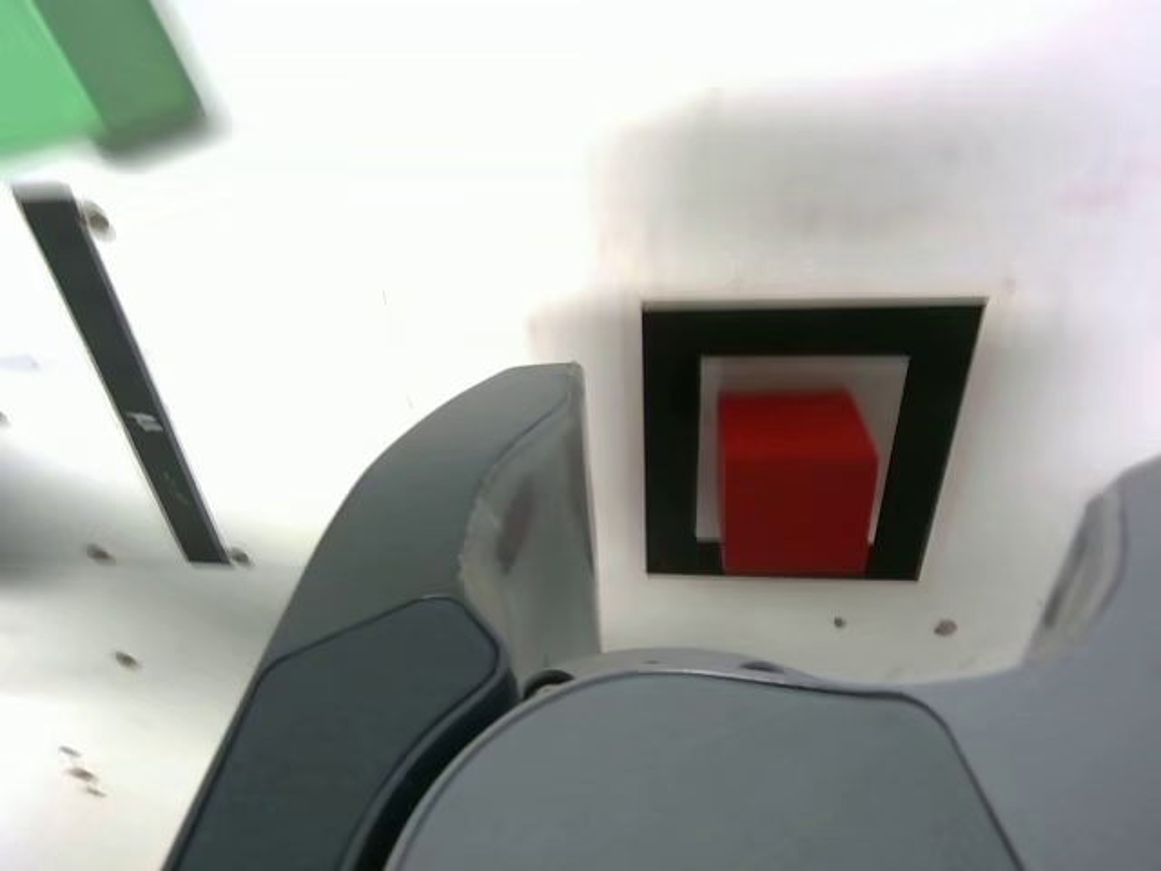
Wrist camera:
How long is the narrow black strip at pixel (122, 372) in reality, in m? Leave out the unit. 0.148
